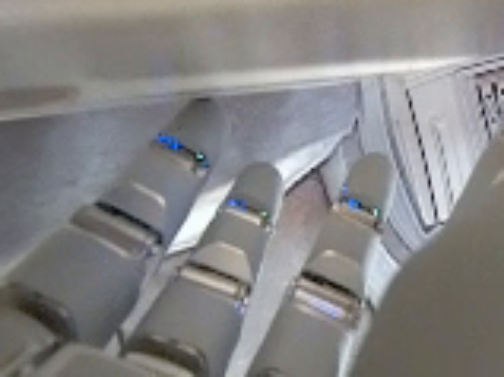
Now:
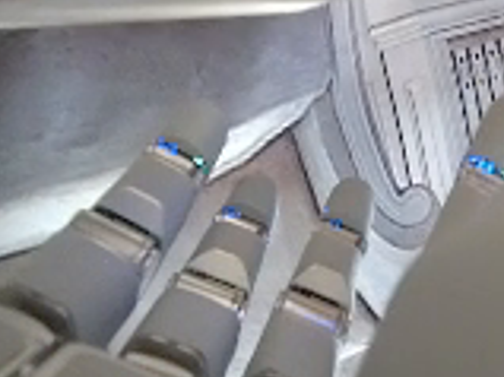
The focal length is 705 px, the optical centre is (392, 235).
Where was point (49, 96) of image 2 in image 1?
[83, 141]
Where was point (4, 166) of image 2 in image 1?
[40, 210]
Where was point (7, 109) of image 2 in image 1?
[43, 155]
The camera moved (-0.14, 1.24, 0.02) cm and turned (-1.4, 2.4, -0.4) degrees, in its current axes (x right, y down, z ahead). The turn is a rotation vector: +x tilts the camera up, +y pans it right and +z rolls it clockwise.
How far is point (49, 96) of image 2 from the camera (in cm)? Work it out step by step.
Same point in image 1: (83, 141)
Lens distortion: small, but non-square pixels can throw off triangulation
Estimated depth ≈ 42.1 cm
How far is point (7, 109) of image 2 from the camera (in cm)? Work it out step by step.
Same point in image 1: (43, 155)
Lens distortion: small, but non-square pixels can throw off triangulation
Estimated depth ≈ 41.7 cm
